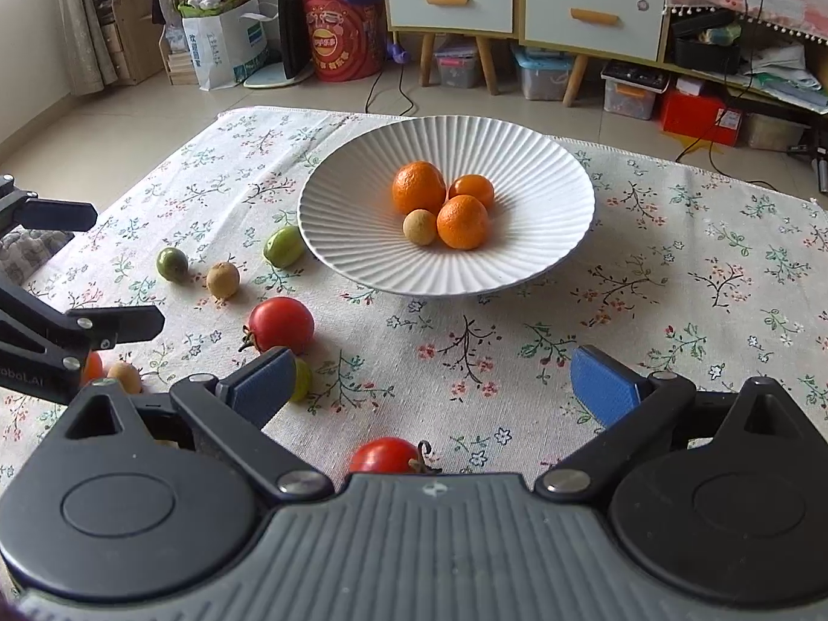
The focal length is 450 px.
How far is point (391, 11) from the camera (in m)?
1.153
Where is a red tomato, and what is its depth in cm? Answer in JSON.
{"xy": [277, 322], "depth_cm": 24.9}
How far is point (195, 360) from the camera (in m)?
0.265
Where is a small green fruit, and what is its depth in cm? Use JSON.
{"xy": [284, 248], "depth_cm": 31.4}
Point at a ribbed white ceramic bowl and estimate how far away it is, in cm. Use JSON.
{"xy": [542, 213], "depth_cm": 31.3}
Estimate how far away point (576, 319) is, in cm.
27.5
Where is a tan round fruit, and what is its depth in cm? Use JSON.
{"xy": [418, 224], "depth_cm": 30.7}
